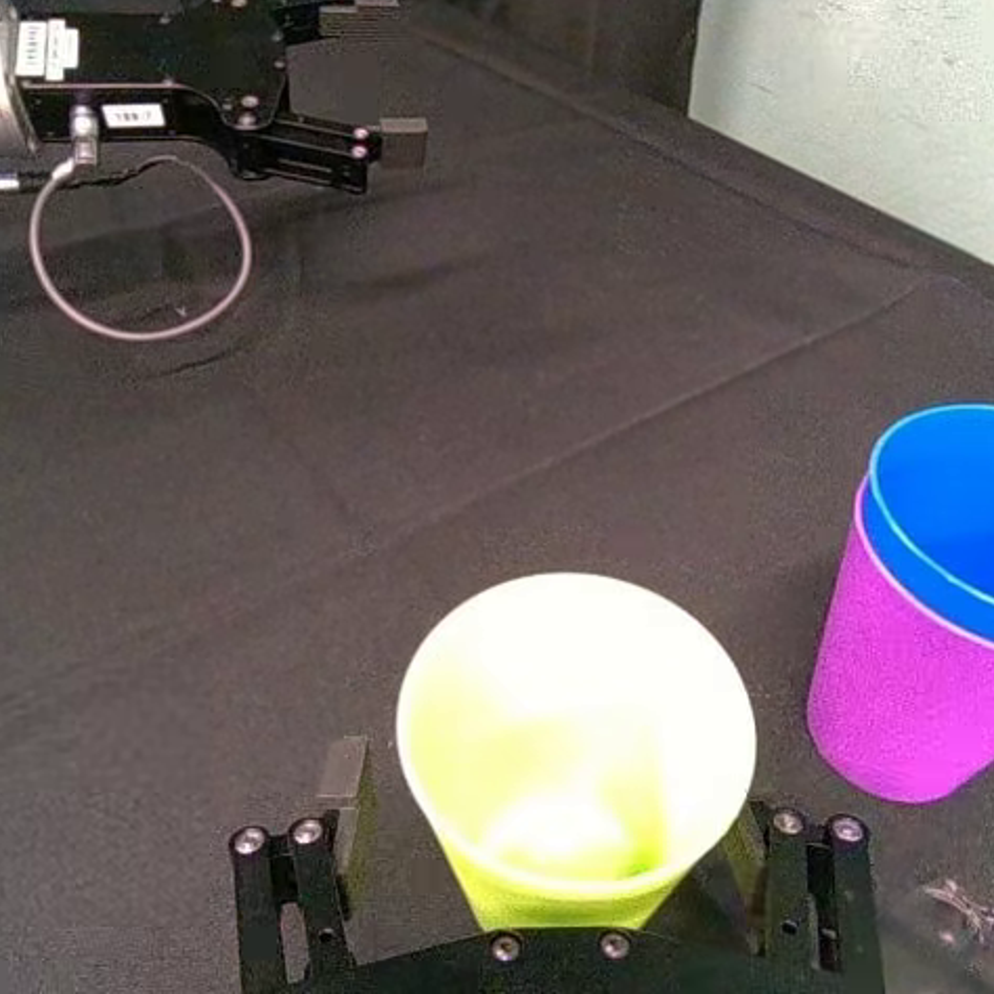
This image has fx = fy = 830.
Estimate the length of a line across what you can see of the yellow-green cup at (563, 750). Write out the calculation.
True size: about 6.6 cm
Endpoints: (401, 755), (754, 745)
Apparent size = sqrt((754 - 401)^2 + (755 - 745)^2) = 353 px
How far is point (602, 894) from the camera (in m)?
0.14
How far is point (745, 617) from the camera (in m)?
0.26
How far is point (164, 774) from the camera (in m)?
0.23
